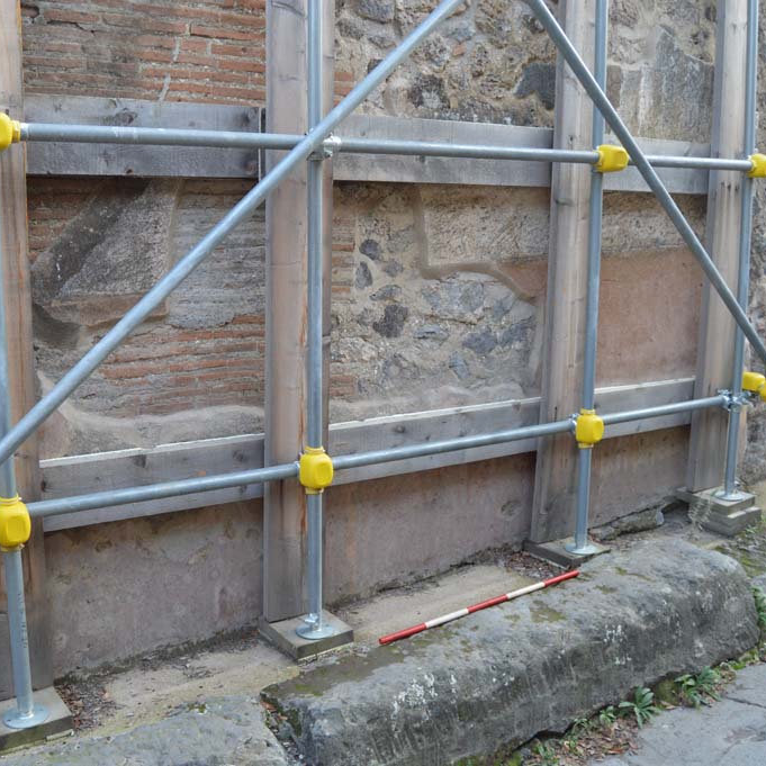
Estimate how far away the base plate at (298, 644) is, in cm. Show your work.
Endpoints: (270, 644), (351, 627)
True span ~ 29.5 cm
Span in the image = sqrt((351 - 270)**2 + (644 - 627)**2) = 83 px
Focal length ~ 860 px
Distance from the camera = focal length * true span / span in the image = 860 * 29.5 / 83 = 305.7 cm
